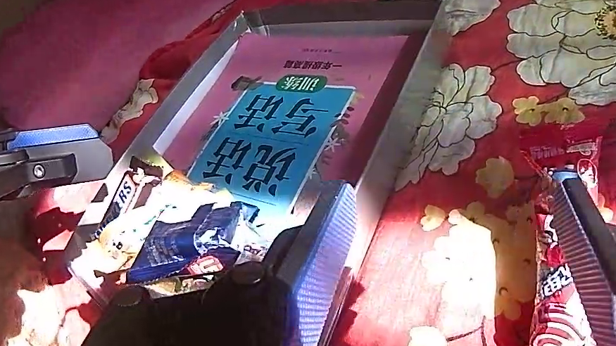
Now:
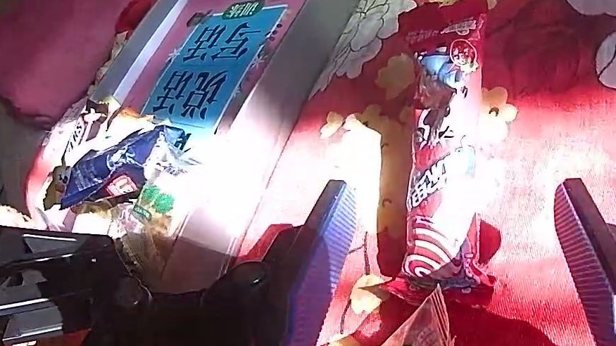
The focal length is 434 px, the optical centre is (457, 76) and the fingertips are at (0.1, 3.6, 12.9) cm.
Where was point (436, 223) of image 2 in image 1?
[568, 308]
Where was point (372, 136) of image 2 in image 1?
[482, 232]
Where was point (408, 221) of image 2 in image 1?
[537, 307]
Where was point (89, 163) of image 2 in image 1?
[168, 240]
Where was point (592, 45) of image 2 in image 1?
out of view
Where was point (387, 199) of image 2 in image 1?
[503, 288]
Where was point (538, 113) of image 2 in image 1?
out of view
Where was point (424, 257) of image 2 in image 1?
[555, 335]
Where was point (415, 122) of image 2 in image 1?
[537, 225]
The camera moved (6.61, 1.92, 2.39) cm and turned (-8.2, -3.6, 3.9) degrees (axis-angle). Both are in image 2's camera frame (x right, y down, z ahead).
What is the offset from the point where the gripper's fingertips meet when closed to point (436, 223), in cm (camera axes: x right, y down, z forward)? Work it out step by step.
Match in image 1: (568, 308)
Lens distortion: too large to triangulate
Depth ~ 13.5 cm
Right of the camera ~ -0.7 cm
Down from the camera ~ 4.8 cm
From the fingertips = (right, down, depth) - fingertips = (-0.7, 4.8, 13.5) - (0.1, 3.6, 12.9) = (-0.8, 1.2, 0.6) cm
Between the fingers? maybe
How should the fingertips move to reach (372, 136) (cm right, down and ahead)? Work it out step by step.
Match in image 1: (482, 232)
Lens distortion: small
With the camera's turn undone = (482, 232) rotated by (8.2, 3.6, -3.9) degrees = (516, 163)
Shift in x = 516 - 372 = 144 px
Pixels from centre = 516 - 457 = 59 px
Depth = (focal length * move right - pixels from centre * move ahead) / shift = (434 * 6.61 - 59 * 2.39) / 144 = (2868.74 - 141.01) / 144 = 2727.73 / 144 = 18.9 cm
Right of the camera = (x - centre x) * depth / focal length = (372 - 457) * 18.9 / 434 = -3.7 cm
Down from the camera = (y - centre y) * depth / focal length = (136 - 76) * 18.9 / 434 = 2.6 cm
From the fingertips = (right, down, depth) - fingertips = (-3.7, 2.6, 18.9) - (0.1, 3.6, 12.9) = (-3.8, -1.0, 6.0) cm
Between the fingers? no
